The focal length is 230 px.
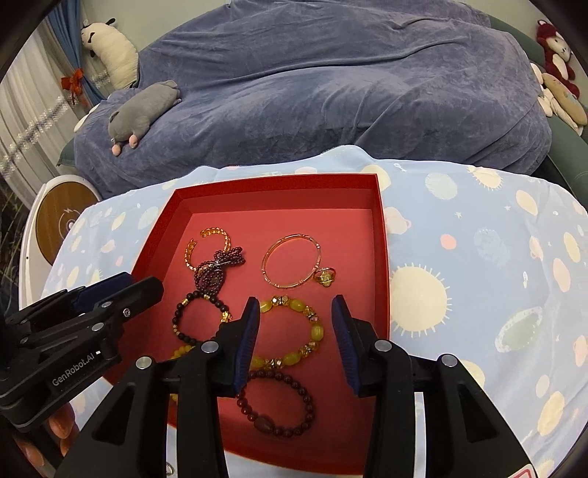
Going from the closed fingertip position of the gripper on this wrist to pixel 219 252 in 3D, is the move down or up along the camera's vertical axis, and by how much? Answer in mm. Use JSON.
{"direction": "up", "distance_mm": 31}

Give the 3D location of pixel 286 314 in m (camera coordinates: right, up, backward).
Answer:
(-0.008, -0.058, -0.194)

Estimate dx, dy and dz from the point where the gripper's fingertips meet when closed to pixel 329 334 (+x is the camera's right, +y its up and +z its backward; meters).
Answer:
(0.027, -0.035, -0.047)

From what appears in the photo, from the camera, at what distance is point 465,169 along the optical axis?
9.72 inches

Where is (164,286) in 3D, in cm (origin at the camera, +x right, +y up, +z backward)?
(-15.5, -4.6, -23.6)

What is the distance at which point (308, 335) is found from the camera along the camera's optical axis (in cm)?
17.9

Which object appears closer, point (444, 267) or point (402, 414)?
point (402, 414)

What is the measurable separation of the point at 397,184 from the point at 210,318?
25.7 centimetres

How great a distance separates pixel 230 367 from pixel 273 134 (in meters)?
0.71

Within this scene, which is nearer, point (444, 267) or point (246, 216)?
point (444, 267)

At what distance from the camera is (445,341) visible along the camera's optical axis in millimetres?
149

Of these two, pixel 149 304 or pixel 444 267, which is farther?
pixel 444 267

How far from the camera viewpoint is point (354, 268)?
20.4 cm

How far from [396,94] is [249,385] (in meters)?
0.77

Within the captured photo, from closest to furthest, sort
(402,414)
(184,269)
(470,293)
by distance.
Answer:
1. (402,414)
2. (470,293)
3. (184,269)

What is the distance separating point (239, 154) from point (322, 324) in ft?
2.26

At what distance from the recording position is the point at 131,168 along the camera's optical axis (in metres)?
0.77

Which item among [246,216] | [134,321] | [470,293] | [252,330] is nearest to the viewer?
[252,330]

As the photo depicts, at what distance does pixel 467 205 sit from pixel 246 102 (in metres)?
0.71

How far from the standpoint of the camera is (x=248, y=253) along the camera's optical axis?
0.24 meters

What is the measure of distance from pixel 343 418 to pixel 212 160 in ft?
2.68

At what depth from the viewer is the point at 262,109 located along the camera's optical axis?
61.9cm

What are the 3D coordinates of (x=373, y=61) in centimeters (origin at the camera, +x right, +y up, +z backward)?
(33.1, 78.6, -68.0)

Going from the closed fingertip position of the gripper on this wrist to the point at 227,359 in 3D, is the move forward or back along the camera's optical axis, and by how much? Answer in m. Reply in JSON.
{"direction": "back", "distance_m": 0.058}

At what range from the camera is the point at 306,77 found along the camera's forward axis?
655 millimetres

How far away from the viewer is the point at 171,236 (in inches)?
9.99

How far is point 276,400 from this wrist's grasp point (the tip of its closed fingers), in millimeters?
90
